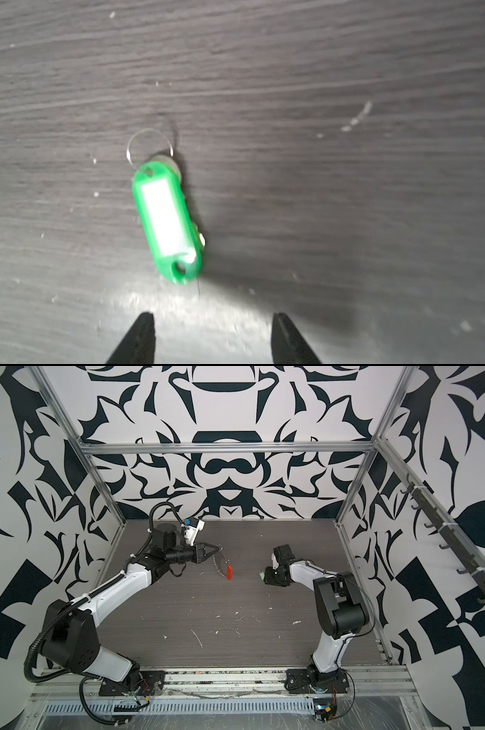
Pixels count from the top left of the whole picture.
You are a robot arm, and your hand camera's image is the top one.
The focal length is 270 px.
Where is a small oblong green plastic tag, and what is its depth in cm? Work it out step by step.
Pixel: (165, 220)
Endpoints: (147, 162), (190, 281)
Apparent span = sqrt((190 - 147)^2 + (281 - 162)^2) = 127 px
Physical span ≈ 4.9 cm
Depth = focal length * physical span / apparent span = 270 * 4.9 / 127 = 10.4 cm
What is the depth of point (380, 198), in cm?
9.1
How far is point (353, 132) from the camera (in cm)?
9.1
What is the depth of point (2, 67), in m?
0.132
